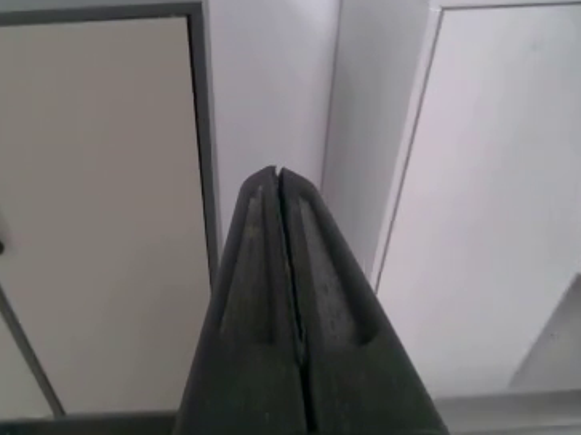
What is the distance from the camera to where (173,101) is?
1.612ft

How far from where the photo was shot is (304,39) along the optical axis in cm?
75.4

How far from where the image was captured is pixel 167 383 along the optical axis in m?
0.780

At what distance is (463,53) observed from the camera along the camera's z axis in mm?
485

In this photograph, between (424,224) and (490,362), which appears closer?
(424,224)

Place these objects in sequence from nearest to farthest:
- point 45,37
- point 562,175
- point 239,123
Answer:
1. point 45,37
2. point 562,175
3. point 239,123

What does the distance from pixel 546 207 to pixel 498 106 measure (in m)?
0.163

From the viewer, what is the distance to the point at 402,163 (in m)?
0.560

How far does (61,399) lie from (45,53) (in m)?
0.561

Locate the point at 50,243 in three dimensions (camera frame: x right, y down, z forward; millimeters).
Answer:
(-274, 30, 571)

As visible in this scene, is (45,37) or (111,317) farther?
(111,317)

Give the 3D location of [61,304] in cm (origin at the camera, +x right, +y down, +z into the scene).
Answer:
(-29.0, 11.1, 63.6)

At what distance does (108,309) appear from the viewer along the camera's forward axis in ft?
2.135

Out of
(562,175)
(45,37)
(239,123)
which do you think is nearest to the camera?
(45,37)

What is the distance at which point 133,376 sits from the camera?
0.757 meters

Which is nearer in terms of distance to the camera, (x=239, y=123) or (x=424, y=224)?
(x=424, y=224)

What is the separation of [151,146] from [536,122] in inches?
15.23

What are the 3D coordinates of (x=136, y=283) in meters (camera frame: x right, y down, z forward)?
(-0.189, 0.081, 0.625)

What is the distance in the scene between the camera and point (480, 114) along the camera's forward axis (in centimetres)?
53.1

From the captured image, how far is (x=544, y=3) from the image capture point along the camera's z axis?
1.543 feet

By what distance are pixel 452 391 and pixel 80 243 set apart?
638mm

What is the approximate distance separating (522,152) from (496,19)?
6.09 inches

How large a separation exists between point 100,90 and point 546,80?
421 mm
